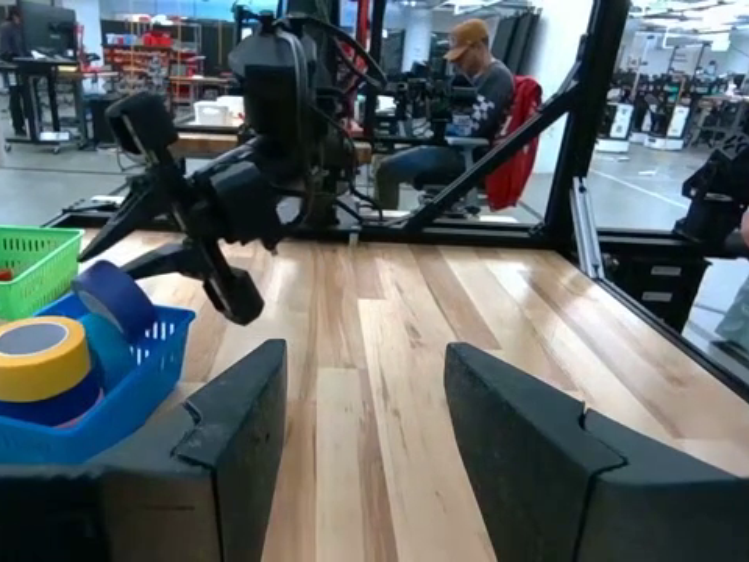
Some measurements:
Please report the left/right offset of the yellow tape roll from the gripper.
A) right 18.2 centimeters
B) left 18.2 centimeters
B
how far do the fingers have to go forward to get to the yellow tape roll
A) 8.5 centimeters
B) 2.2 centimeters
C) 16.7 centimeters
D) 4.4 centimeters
C
